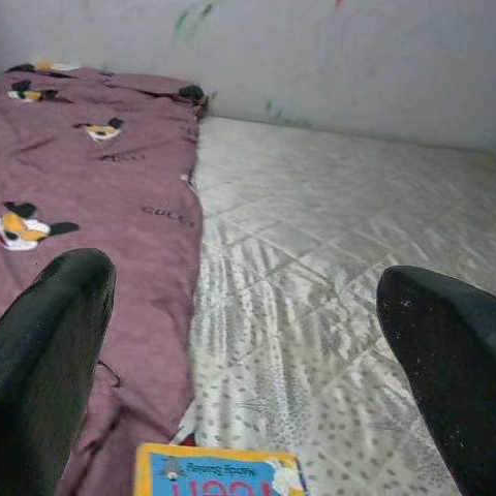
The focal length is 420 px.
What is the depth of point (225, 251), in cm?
74.0
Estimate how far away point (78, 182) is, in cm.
82.8
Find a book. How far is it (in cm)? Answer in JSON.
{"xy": [169, 470], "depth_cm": 38.3}
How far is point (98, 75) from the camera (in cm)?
127.0
